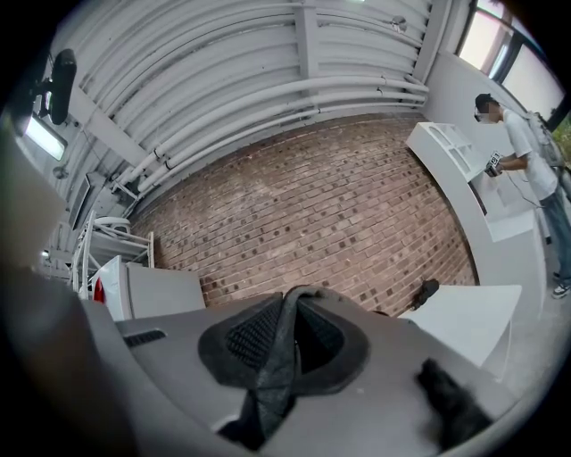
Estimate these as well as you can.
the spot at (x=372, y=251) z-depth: 78.4 centimeters.
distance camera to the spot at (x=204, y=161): 119.8 centimeters.
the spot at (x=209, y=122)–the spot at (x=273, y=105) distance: 56.2 centimeters.
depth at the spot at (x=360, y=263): 77.3 centimeters.
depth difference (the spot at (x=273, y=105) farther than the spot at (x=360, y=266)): 16.0 centimeters.
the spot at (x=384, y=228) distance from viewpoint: 81.3 centimeters.
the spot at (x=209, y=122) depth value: 82.7 centimeters.
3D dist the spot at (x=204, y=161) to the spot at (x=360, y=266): 168.9 centimeters.
